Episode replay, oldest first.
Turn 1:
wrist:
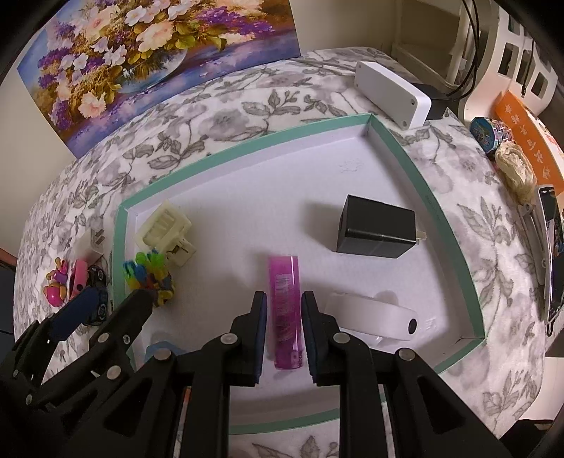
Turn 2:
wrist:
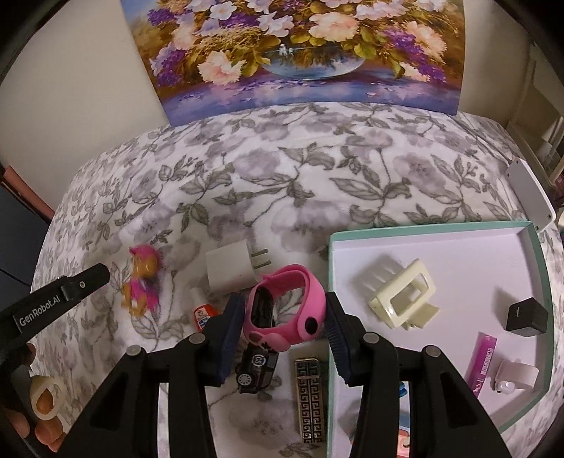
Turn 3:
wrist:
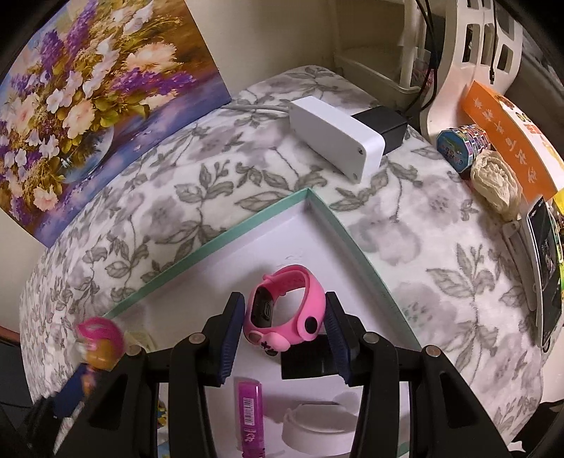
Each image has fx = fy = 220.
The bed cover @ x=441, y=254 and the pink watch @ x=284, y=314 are 0.15 m apart.
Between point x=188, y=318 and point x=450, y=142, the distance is 0.35 m.
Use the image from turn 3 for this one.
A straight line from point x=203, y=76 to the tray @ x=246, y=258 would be 0.29 m long.
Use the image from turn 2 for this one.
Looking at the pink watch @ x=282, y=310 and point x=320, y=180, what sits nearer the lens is the pink watch @ x=282, y=310.
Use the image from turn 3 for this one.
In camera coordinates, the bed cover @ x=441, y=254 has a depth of 0.16 m.
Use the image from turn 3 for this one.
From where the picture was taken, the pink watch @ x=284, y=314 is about 0.17 m away.
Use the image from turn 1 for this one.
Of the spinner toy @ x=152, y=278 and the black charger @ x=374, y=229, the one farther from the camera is the spinner toy.
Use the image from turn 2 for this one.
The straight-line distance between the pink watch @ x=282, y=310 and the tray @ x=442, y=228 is 0.17 m.
